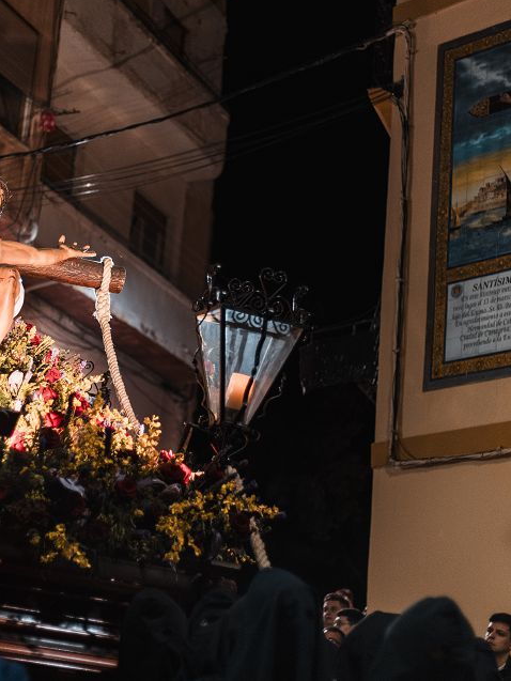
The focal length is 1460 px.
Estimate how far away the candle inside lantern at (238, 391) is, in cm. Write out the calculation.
Edges: (242, 373), (232, 409)
True size ≈ 17.0 cm
Size in pixels = √((242 − 232)² + (409 − 373)²) = 37 px
Distance from the camera = focal length × true size ÷ size in pixels = 1460 × 17.0 ÷ 37 = 670.8 cm
